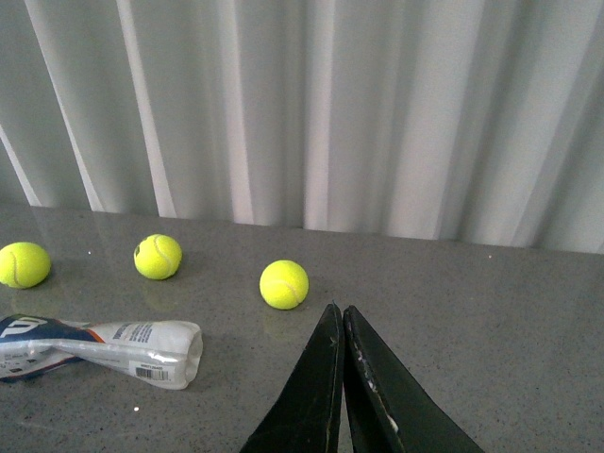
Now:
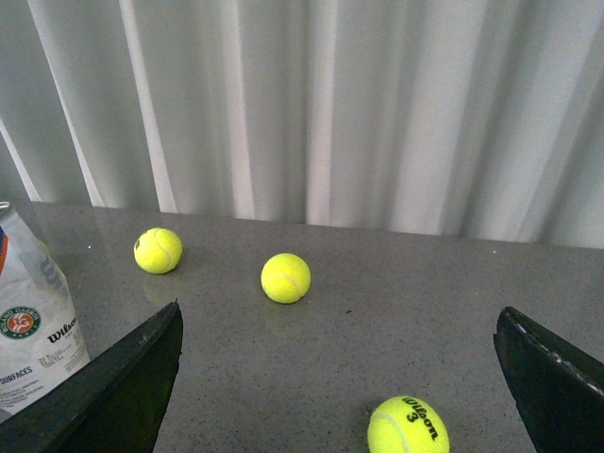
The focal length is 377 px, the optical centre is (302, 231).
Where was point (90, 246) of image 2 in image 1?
[90, 252]
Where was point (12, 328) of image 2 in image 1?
moved
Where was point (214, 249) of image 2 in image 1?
[213, 254]
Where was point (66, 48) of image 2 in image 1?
[65, 56]
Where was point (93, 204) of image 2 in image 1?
[93, 209]
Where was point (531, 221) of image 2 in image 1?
[527, 225]
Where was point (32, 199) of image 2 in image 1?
[32, 204]
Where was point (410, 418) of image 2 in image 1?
hidden
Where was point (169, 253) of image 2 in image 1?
[168, 259]
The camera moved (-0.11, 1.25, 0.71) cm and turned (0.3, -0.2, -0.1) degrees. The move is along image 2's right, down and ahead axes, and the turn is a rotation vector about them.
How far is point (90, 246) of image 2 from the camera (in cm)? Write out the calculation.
In image 1: (90, 252)
Lens distortion: small
Corrected for the turn = (90, 252) rotated by (-0.3, 0.2, 0.1) degrees = (92, 254)
Parallax in y = 254 − 246 = 8 px, too small to triangulate
Depth ≈ 63.0 cm
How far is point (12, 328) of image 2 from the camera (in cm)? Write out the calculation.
In image 1: it moved, so can't triangulate
Depth ≈ 26.4 cm
